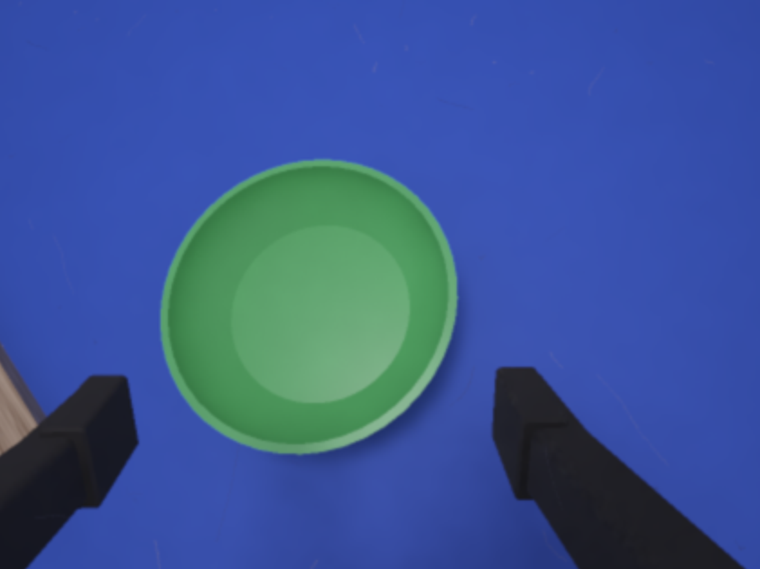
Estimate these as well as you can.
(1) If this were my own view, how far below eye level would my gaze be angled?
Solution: 70°
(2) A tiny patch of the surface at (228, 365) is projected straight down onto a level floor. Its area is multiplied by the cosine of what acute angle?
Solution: 44°
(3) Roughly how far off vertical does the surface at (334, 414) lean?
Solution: 44°
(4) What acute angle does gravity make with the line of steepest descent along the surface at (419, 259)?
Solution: 40°
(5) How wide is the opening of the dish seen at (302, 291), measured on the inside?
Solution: 113 mm
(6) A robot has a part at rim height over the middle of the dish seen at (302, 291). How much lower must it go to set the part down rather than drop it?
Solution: 25 mm
